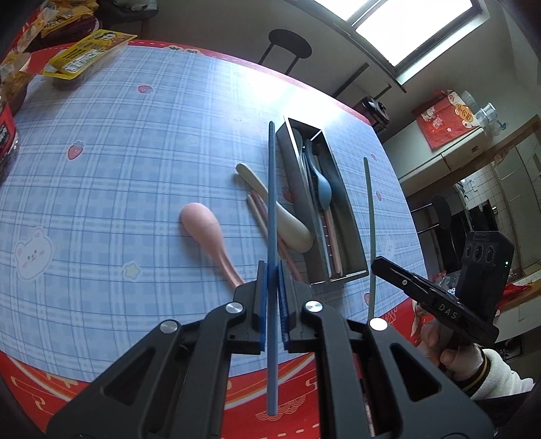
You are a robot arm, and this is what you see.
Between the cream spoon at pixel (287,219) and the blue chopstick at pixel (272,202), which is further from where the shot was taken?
the cream spoon
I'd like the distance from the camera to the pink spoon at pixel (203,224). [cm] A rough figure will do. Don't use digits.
twenty-one centimetres
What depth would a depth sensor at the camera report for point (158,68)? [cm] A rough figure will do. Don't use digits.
twenty-eight centimetres
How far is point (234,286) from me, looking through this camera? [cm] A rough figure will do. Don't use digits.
twenty-two centimetres
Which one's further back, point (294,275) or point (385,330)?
point (294,275)
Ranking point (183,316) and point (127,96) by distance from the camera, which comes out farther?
point (127,96)
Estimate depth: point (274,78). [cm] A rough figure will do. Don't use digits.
forty-six centimetres
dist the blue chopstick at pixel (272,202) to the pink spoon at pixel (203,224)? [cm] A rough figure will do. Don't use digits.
eleven centimetres
